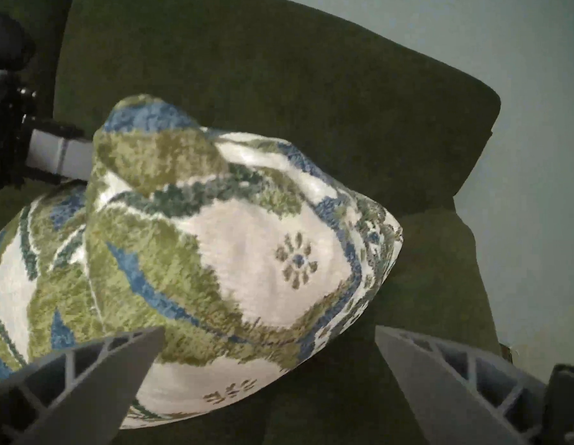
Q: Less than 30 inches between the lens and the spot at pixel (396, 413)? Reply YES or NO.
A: YES
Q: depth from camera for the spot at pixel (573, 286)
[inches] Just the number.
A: 42.4
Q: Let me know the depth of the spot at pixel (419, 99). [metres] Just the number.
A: 0.584
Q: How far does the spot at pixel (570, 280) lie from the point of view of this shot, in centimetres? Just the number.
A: 106.8
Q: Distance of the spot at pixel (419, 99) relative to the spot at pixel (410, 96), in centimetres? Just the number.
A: 1.6
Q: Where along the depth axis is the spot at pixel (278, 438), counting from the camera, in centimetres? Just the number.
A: 33.6
